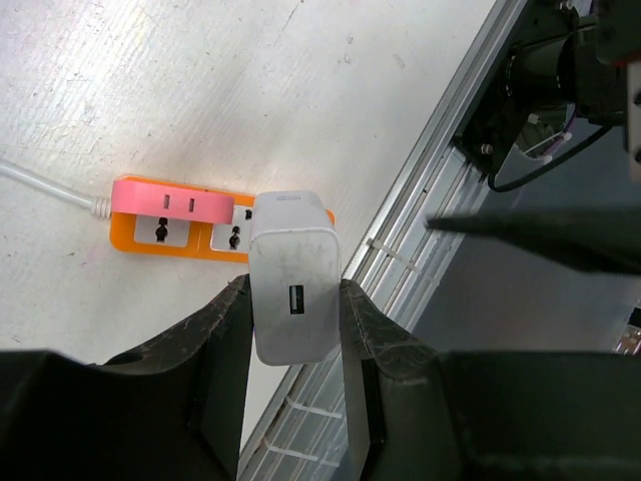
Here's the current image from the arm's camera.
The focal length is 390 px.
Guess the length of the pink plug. 2.5 in
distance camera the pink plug 8.1 in
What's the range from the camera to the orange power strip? 10.0 in
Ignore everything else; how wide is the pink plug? 0.7 in
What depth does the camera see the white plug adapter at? 5.4 in
